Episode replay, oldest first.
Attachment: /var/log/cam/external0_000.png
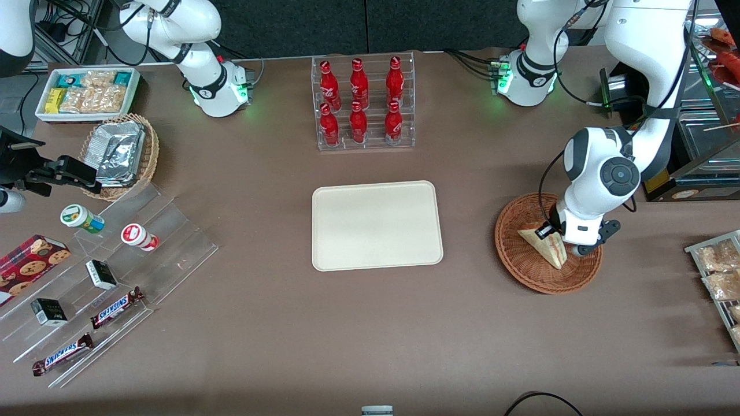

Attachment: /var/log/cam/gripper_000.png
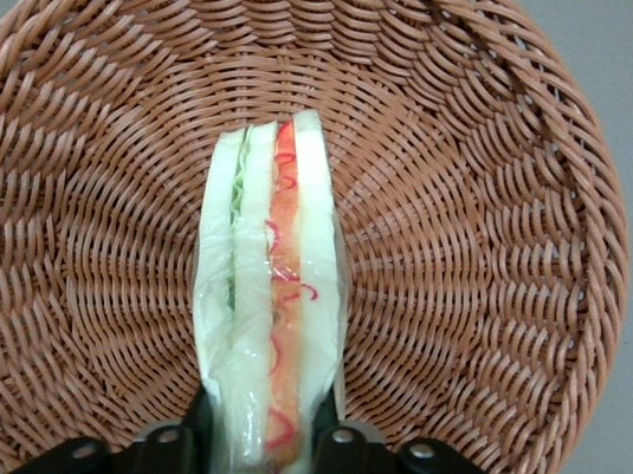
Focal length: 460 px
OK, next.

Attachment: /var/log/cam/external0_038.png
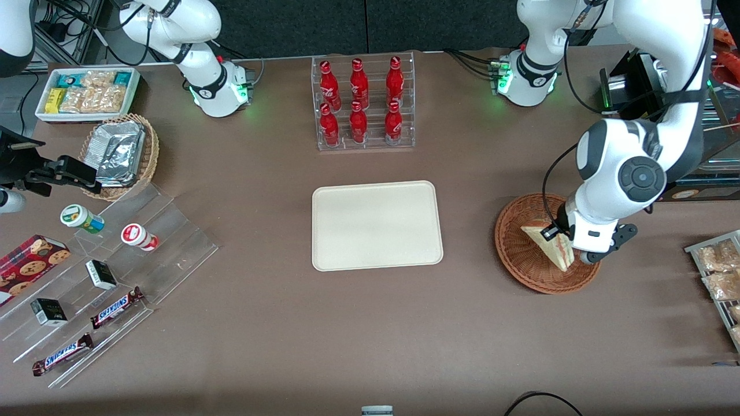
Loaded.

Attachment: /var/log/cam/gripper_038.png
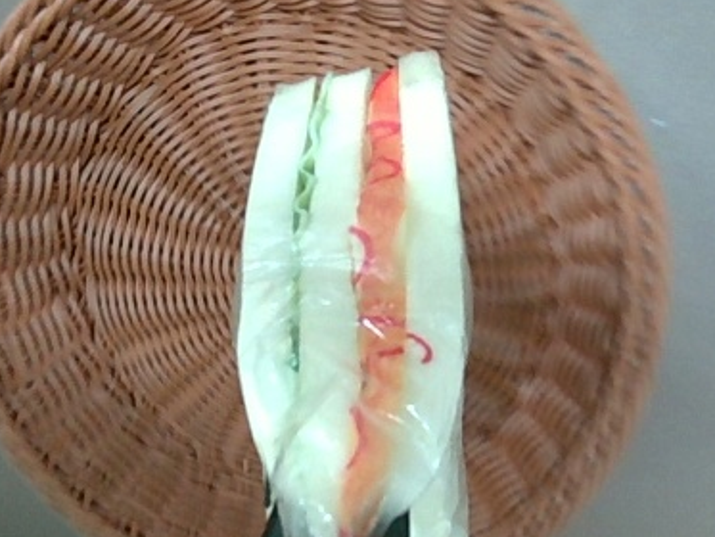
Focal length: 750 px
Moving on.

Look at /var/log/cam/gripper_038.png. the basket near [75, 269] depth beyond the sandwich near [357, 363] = 8.0 in
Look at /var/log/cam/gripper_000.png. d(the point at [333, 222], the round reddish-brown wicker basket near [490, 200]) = 3.8 in
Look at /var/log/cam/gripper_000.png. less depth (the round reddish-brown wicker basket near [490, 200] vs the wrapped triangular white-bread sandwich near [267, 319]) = the wrapped triangular white-bread sandwich
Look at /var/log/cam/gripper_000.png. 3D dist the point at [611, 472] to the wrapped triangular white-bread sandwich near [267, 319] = 9.4 in
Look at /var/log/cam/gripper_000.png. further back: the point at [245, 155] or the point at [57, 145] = the point at [57, 145]
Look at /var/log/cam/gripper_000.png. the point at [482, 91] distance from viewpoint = 7.4 in
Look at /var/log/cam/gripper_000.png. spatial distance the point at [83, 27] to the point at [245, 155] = 3.4 in
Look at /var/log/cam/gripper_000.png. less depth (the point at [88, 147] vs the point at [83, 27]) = the point at [83, 27]
